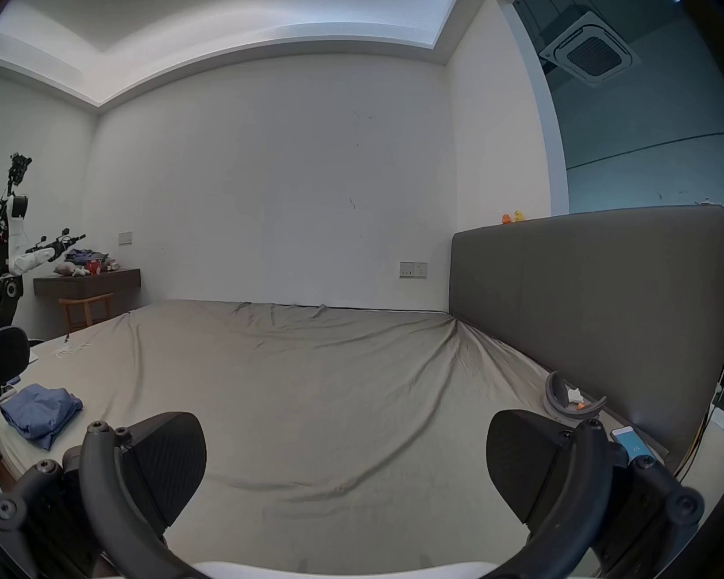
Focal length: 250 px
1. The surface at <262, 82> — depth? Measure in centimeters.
129.6 cm
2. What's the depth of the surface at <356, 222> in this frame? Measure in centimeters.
148.0 cm
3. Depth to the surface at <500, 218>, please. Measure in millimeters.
1039 mm
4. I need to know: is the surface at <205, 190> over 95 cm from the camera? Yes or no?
yes
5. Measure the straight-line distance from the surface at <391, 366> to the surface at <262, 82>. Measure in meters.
1.957 m
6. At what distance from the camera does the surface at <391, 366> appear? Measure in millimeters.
738 mm
